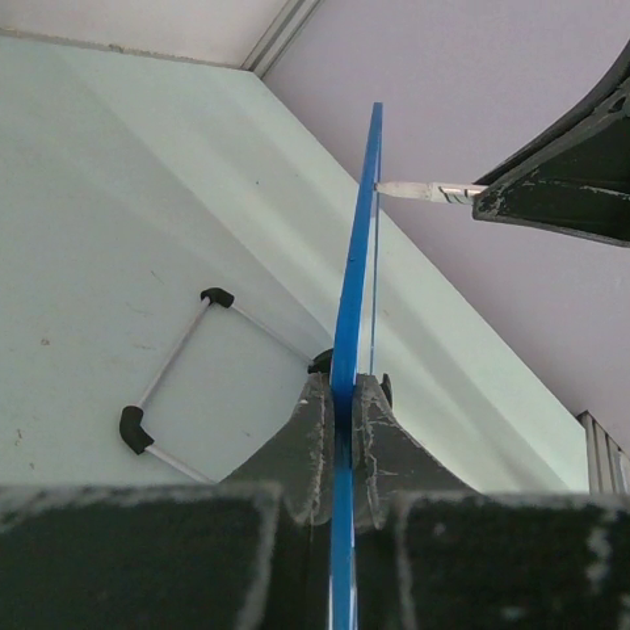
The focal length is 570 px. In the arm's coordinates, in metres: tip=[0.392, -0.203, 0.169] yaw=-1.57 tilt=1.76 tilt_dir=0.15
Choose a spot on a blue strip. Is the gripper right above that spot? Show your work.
Blue strip: pixel (344, 357)
Going straight down, the gripper lands at: (84, 625)
Gap right in the image ≈ -0.010 m, ignoring height (the point only appears right of the landing spot because of the viewpoint)
Gap up in the image ≈ -0.004 m
Image right, in the arm's axes = (cos(yaw), sin(yaw)) = (cos(-1.57), sin(-1.57)) = (0.001, -1.000)
Image up, in the arm's axes = (-sin(yaw), cos(yaw)) = (1.000, 0.001)
Move = gap right × image right + gap up × image up = -0.010 × (0.001, -1.000) + (-0.004) × (1.000, 0.001) = (-0.004, 0.010) m
Target = tip + move = (0.392, -0.203) + (-0.004, 0.010) = (0.388, -0.193) m
Distance to move = √((-0.004)² + 0.010²) = 0.011 m
Lined up (within 0.02 m)? 0.011 < 0.02, so yes
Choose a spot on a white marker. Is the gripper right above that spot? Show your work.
White marker: pixel (445, 193)
Going straight down, the gripper lands at: (84, 625)
Gap right in the image ≈ 0.049 m
Gap up in the image ≈ 0.165 m
Image right, in the arm's axes = (cos(yaw), sin(yaw)) = (cos(-1.57), sin(-1.57)) = (0.001, -1.000)
Image up, in the arm's axes = (-sin(yaw), cos(yaw)) = (1.000, 0.001)
Move = gap right × image right + gap up × image up = 0.049 × (0.001, -1.000) + 0.165 × (1.000, 0.001) = (0.165, -0.049) m
Target = tip + move = (0.392, -0.203) + (0.165, -0.049) = (0.557, -0.252) m
Distance to move = √(0.165² + (-0.049)²) = 0.172 m
Lined up (within 0.02 m)? 0.172 ≥ 0.02, so no
